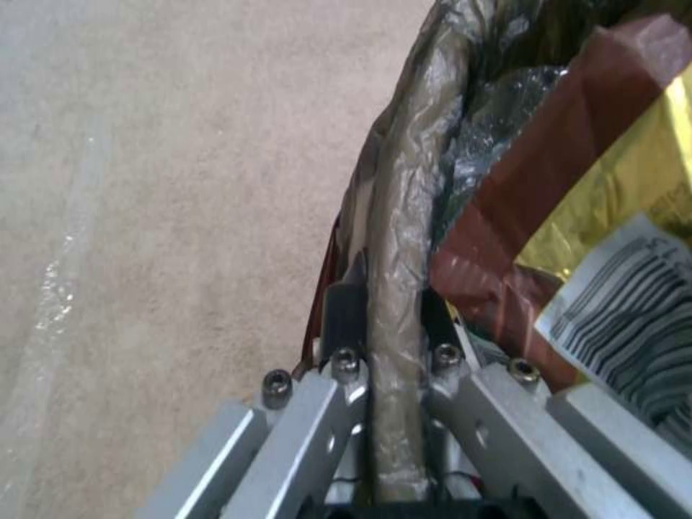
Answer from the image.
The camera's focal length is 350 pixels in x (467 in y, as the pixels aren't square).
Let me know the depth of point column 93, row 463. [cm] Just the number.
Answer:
37.0
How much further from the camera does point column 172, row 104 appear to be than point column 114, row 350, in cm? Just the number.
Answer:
19.9
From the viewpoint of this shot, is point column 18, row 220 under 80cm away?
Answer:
yep
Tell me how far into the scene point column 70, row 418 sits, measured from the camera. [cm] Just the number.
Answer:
38.8
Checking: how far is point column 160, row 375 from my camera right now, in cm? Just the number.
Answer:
41.6
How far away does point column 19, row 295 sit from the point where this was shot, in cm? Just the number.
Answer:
44.5
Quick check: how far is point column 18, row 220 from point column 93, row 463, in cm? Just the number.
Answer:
31.1
